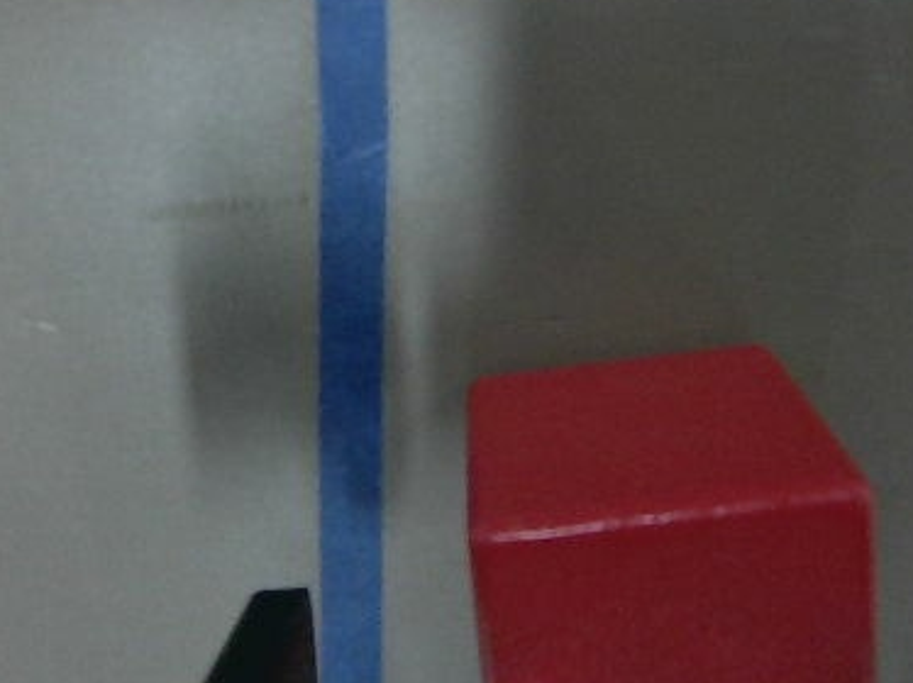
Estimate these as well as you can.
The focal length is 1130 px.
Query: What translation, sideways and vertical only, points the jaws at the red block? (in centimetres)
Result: 0.1 right, 2.1 up
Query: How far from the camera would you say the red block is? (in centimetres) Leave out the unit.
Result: 14.0
